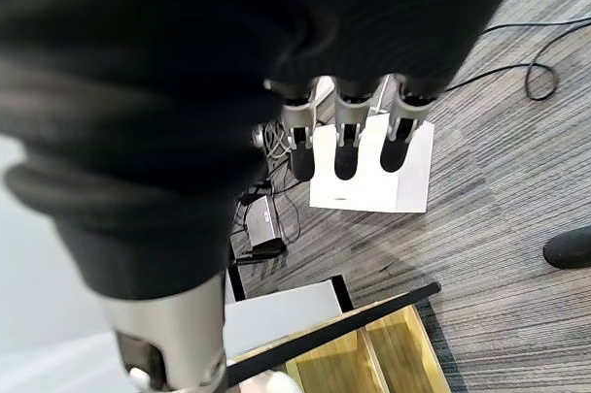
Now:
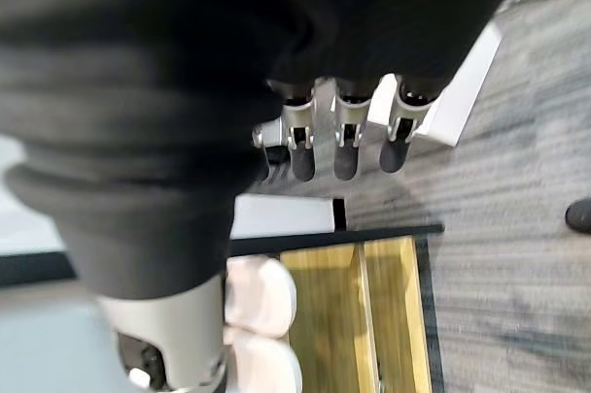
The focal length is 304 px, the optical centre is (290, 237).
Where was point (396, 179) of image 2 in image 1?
[383, 248]
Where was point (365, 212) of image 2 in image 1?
[365, 284]
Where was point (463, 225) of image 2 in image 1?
[456, 280]
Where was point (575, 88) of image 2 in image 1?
[510, 147]
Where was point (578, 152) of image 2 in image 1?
[533, 198]
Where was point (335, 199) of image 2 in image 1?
[334, 277]
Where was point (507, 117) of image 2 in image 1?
[461, 180]
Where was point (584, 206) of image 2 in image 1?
[558, 242]
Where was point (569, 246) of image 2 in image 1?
[559, 281]
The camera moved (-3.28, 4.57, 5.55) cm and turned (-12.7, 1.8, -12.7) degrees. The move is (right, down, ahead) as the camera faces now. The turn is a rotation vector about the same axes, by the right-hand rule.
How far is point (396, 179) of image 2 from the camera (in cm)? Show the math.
Match in image 1: (383, 248)
Lens distortion: small
Without the rotation = (383, 248) rotated by (12.7, -1.8, 12.7) degrees = (376, 200)
Parallax in y = 200 - 179 = 21 px
Pixels from centre = 200 - 237 = -37 px
Depth = (focal length * move down - pixels from centre * move ahead) / parallax = (304 * 4.57 - (-37) * 5.55) / 21 = (1389.28 - (-205.35)) / 21 = 1594.63 / 21 = 75.9 cm
